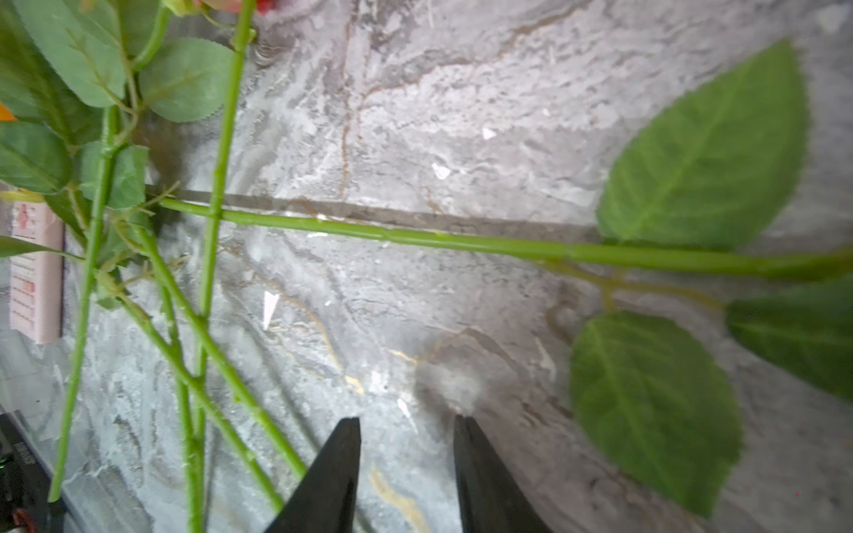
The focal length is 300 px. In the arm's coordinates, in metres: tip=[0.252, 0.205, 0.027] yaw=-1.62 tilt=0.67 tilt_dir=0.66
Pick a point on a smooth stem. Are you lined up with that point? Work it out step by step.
Smooth stem: at (108, 125)
Spot straight below the gripper: (434, 409)
Offset right in the picture ≈ -0.160 m
Offset up in the picture ≈ 0.114 m
Picture right, in the arm's axes = (cos(yaw), sin(yaw)) = (cos(-1.62), sin(-1.62)) = (-0.049, -0.999)
Picture up, in the arm's axes = (-sin(yaw), cos(yaw)) = (0.999, -0.049)
Move = offset right × picture right + offset up × picture up = -0.160 × (-0.049, -0.999) + 0.114 × (0.999, -0.049) = (0.122, 0.154) m
Goal = tip + move = (0.252, 0.205) + (0.122, 0.154) = (0.374, 0.359) m
Distance to move = √(0.122² + 0.154²) = 0.196 m
Lined up (within 0.02 m)? 0.196 ≥ 0.02, so no
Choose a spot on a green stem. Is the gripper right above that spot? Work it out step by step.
Green stem: at (161, 21)
Spot straight below the gripper: (434, 409)
Offset right in the picture ≈ -0.119 m
Offset up in the picture ≈ 0.152 m
Picture right, in the arm's axes = (cos(yaw), sin(yaw)) = (cos(-1.62), sin(-1.62)) = (-0.049, -0.999)
Picture up, in the arm's axes = (-sin(yaw), cos(yaw)) = (0.999, -0.049)
Move = offset right × picture right + offset up × picture up = -0.119 × (-0.049, -0.999) + 0.152 × (0.999, -0.049) = (0.158, 0.111) m
Goal = tip + move = (0.252, 0.205) + (0.158, 0.111) = (0.410, 0.316) m
Distance to move = √(0.158² + 0.111²) = 0.193 m
Lined up (within 0.02 m)? 0.193 ≥ 0.02, so no
